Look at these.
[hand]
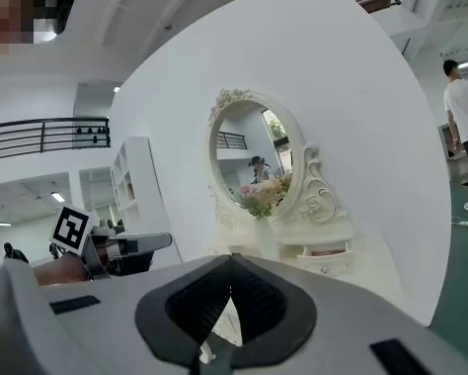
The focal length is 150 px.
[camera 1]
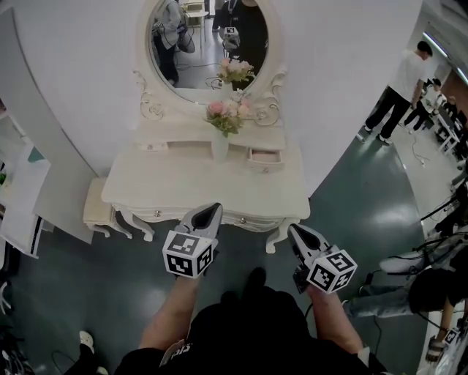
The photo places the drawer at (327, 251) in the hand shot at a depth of 0.46 meters.
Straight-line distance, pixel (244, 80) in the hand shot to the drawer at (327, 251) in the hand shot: 0.86 meters.
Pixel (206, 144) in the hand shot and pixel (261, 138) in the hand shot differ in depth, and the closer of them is pixel (261, 138) in the hand shot.
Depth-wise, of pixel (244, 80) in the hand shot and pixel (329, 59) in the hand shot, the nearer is pixel (329, 59) in the hand shot.
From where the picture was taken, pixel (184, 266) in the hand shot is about 0.09 meters away.
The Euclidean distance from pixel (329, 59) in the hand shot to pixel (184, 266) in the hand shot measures 0.79 meters.
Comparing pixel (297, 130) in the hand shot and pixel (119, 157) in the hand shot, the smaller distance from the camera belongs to pixel (297, 130) in the hand shot.
